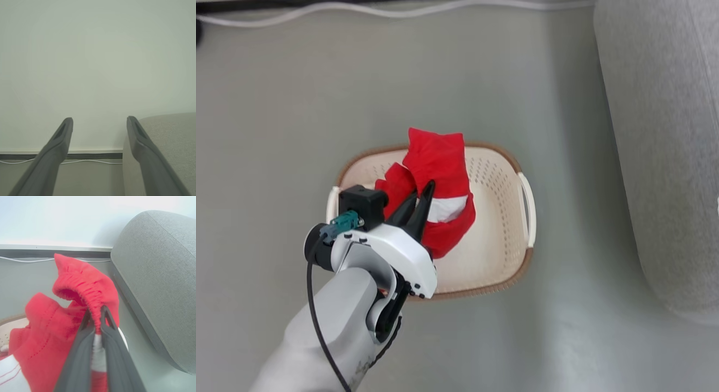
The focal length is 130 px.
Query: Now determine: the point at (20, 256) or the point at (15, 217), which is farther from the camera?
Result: the point at (20, 256)
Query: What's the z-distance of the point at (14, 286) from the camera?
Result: around 49.8 centimeters
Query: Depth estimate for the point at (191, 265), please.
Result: around 33.9 centimeters
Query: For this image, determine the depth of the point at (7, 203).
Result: around 42.4 centimeters
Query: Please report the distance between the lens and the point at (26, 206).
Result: around 45.3 centimeters
